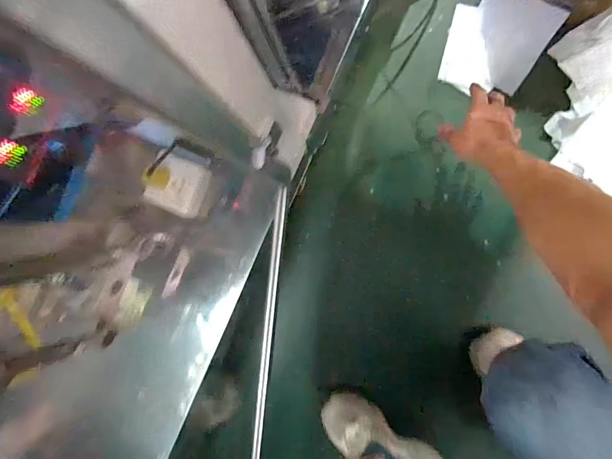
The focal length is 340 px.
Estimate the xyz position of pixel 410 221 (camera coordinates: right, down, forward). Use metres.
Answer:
(0.235, -0.016, 0.775)

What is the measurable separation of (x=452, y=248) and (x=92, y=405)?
959mm

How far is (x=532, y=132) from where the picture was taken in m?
0.729

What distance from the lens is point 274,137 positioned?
0.412 m

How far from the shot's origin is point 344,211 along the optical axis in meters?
0.795

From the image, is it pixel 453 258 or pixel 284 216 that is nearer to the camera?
pixel 284 216

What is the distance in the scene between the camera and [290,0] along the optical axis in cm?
60.0

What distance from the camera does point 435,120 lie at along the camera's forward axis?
74.5cm

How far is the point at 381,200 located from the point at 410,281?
19.4 centimetres

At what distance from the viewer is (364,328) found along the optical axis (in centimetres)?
79.5

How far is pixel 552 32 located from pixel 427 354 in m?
0.688

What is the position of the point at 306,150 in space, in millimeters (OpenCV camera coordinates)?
(1, -138, 608)

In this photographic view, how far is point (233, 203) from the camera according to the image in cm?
78.1

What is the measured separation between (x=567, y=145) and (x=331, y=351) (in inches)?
25.48

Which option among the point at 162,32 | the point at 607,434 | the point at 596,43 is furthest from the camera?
the point at 596,43

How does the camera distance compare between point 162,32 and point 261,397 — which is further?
point 261,397

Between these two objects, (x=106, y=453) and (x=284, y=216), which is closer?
(x=284, y=216)

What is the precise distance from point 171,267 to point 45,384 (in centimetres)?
42.6

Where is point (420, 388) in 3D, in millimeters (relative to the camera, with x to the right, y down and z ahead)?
(250, 349, 745)

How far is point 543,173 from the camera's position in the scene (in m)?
0.378

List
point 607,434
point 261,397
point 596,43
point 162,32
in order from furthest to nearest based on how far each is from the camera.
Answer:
1. point 596,43
2. point 261,397
3. point 607,434
4. point 162,32

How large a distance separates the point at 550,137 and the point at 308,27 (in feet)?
1.727

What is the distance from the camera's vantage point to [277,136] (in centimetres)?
42.0
